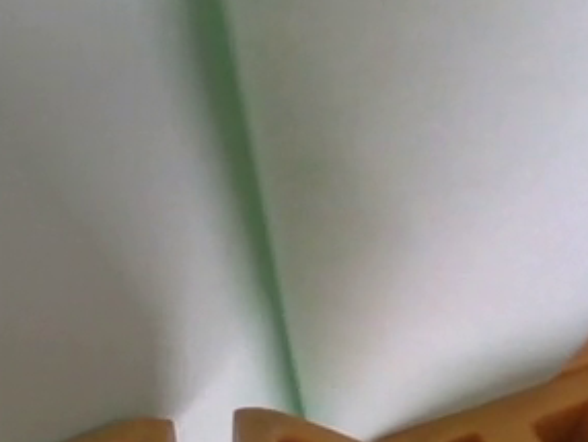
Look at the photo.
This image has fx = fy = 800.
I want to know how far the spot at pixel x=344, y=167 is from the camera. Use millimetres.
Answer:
99 mm
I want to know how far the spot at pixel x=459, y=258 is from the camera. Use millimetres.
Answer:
108 mm
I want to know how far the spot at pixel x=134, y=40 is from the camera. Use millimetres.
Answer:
75 mm
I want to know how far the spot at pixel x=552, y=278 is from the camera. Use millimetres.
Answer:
114 mm
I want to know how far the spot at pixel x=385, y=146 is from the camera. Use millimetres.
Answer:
98 mm
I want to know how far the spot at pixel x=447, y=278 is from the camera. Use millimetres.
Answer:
109 mm
